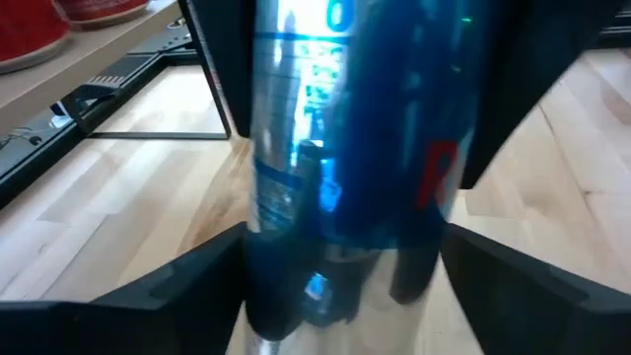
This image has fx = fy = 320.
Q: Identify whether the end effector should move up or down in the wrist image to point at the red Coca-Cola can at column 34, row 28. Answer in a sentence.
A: Move the hand up.
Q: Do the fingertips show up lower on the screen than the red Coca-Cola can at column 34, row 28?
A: Yes.
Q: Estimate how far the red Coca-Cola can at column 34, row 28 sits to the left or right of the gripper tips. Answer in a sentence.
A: My estimate is 17.3 cm left.
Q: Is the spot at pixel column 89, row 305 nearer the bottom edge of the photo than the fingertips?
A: Yes.
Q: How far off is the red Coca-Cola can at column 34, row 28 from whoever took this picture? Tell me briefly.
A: 18.1 cm from the camera.
